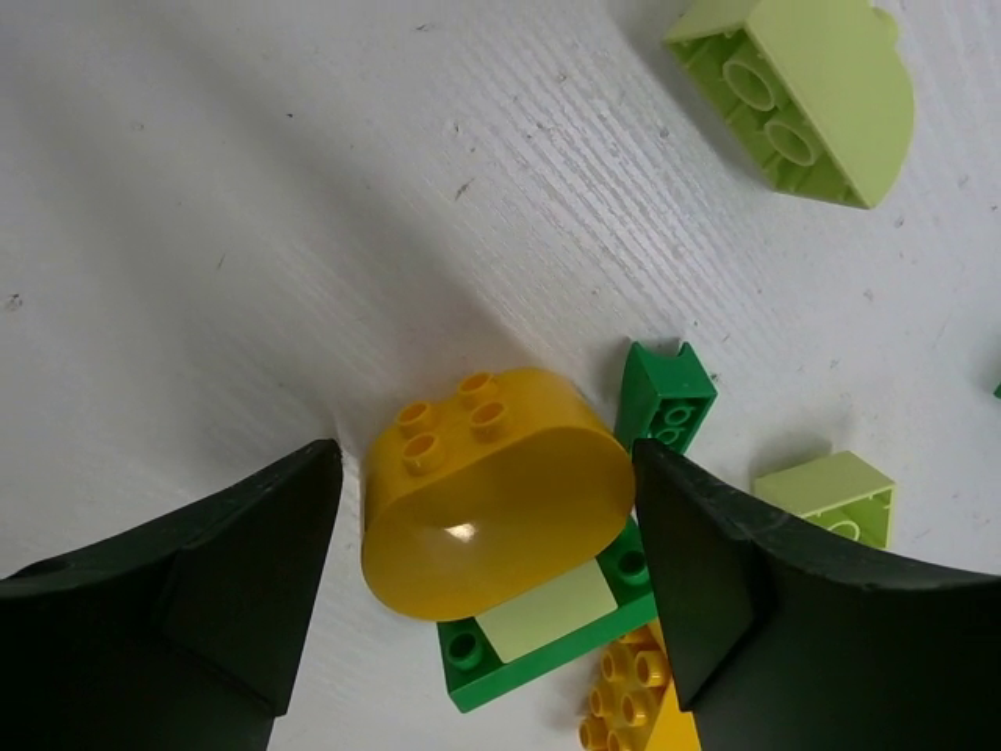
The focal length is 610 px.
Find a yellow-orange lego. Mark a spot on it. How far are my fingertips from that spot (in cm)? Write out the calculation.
Where the fingertips would meet: pixel (480, 451), depth ≈ 14.9 cm
Yellow-orange lego: pixel (498, 485), depth ≈ 12.6 cm
Ahead = object depth - fingertip depth = 12.6 - 14.9 = -2.3 cm
Right of the fingertips ≈ 0.4 cm
Down from the fingertips ≈ 0.5 cm
Total distance = √(ahead² + right² + down²) = √((-2.3)² + 0.4² + 0.5²) = 2.4 cm
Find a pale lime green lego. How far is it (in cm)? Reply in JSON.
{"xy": [804, 77], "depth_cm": 10.7}
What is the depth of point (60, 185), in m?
0.116
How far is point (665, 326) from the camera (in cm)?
15.7
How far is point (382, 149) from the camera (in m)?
0.126
